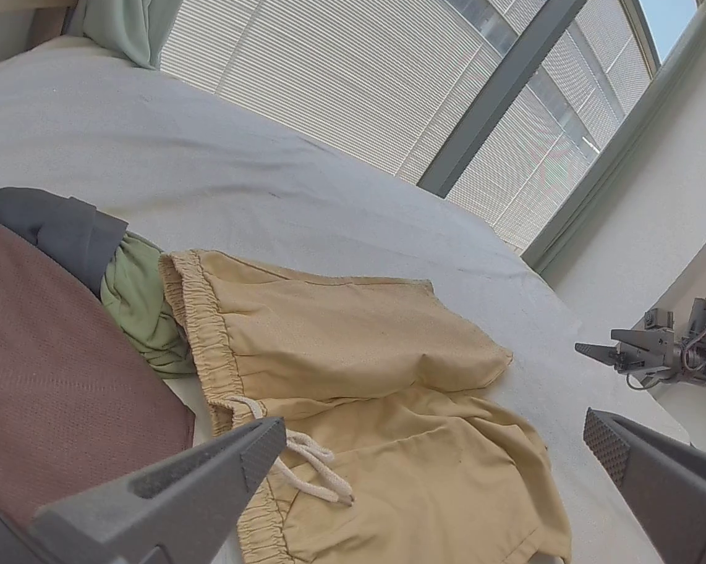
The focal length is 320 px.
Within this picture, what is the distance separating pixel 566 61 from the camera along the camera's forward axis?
46.35 inches

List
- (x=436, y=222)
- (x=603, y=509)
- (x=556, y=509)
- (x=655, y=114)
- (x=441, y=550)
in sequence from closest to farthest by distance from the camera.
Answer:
(x=441, y=550), (x=556, y=509), (x=603, y=509), (x=436, y=222), (x=655, y=114)

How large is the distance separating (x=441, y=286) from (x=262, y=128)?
64.9cm

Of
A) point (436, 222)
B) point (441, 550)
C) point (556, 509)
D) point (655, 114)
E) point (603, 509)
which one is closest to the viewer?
point (441, 550)

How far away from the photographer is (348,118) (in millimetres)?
1207

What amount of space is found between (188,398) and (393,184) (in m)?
1.006

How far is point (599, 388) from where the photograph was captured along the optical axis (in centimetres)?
63.6

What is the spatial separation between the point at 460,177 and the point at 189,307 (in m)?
1.507

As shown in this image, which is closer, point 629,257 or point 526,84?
point 526,84

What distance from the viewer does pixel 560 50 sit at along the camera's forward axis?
113.1cm

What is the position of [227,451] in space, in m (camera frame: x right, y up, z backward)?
(-0.032, -0.041, -0.074)

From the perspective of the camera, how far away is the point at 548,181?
165.6 centimetres

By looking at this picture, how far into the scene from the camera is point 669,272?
4.304ft

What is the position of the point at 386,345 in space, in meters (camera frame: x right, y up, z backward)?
(0.036, -0.072, -0.360)

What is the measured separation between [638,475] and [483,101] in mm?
1582

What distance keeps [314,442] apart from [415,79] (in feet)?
4.422

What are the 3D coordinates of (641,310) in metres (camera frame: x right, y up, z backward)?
(1.734, -0.210, -1.443)

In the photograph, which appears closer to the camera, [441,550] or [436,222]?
[441,550]

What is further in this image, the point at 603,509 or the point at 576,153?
the point at 576,153

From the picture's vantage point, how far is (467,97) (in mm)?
1264

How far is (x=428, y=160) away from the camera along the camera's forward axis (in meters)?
1.431

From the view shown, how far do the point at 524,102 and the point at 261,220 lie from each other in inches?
58.68

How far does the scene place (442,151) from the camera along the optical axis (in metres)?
1.398
